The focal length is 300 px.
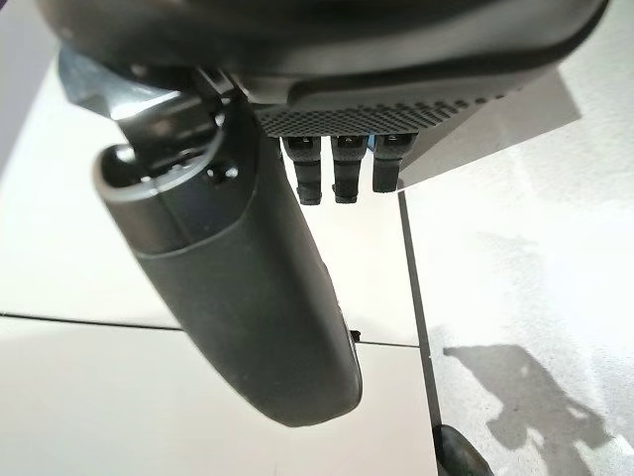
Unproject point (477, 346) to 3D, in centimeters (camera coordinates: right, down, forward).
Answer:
(32.7, 20.5, 60.9)

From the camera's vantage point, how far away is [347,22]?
41mm

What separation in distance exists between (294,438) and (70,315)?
0.26 meters

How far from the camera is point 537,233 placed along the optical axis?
60.4cm

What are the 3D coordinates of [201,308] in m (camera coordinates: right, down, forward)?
(-0.023, 0.013, 0.060)

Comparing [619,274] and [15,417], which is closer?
[15,417]

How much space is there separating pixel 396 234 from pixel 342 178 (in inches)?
26.42

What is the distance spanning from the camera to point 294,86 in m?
0.06

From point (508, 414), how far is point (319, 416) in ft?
2.08

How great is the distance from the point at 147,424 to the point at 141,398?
0.069ft

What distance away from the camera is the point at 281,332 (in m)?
0.07

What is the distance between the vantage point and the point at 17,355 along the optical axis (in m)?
0.19

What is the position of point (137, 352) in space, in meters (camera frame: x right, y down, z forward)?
(-0.150, 0.089, 0.250)

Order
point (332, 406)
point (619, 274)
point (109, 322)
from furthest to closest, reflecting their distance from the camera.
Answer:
1. point (619, 274)
2. point (109, 322)
3. point (332, 406)

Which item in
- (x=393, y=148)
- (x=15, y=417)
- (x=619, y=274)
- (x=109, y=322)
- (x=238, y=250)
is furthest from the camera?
(x=619, y=274)

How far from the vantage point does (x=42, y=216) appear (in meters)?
0.23

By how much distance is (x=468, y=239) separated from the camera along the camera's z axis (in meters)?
0.69

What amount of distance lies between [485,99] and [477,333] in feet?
2.16

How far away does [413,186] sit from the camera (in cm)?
82.1

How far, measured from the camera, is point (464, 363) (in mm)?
614

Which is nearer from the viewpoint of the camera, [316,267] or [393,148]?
[316,267]

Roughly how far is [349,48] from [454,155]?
0.83 m
